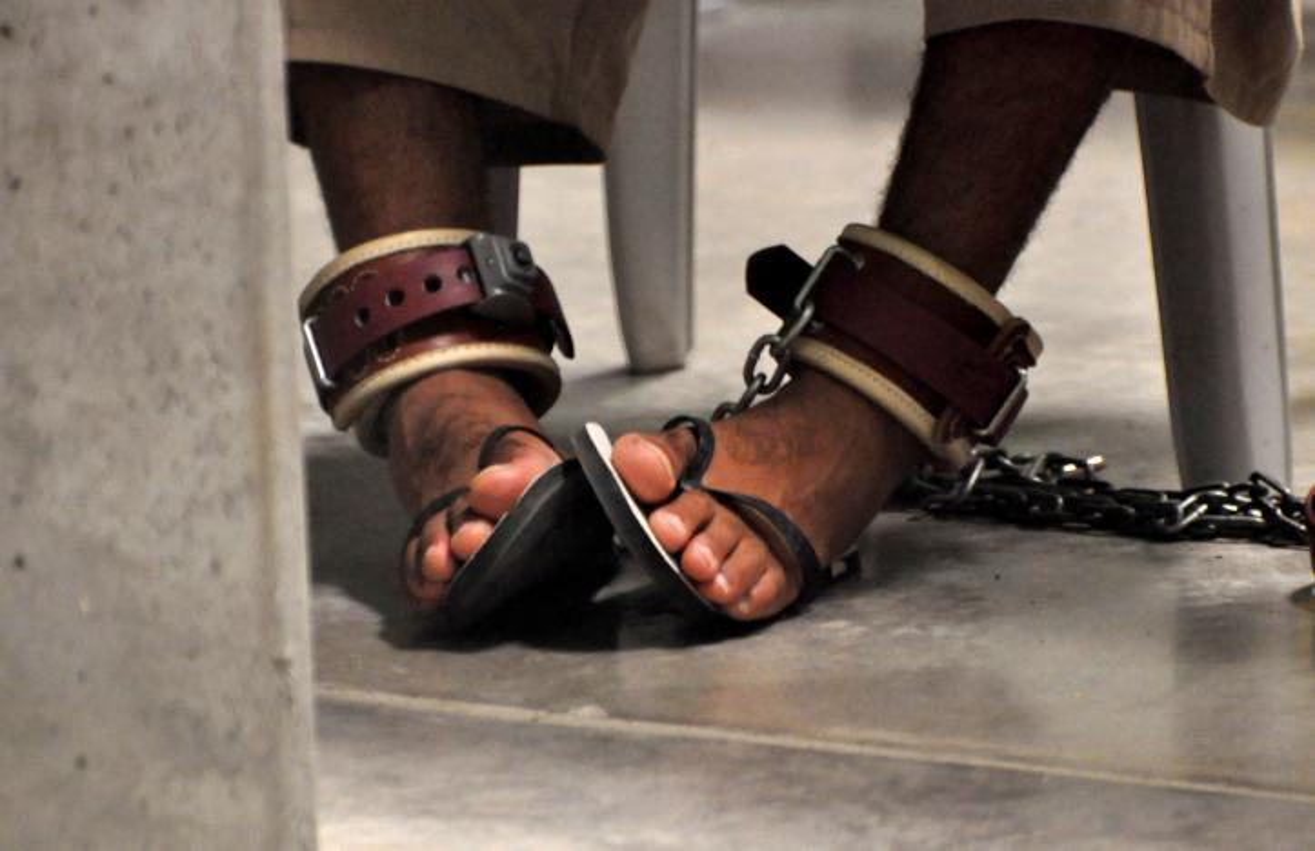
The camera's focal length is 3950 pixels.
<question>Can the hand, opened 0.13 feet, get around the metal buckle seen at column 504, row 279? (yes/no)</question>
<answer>yes</answer>
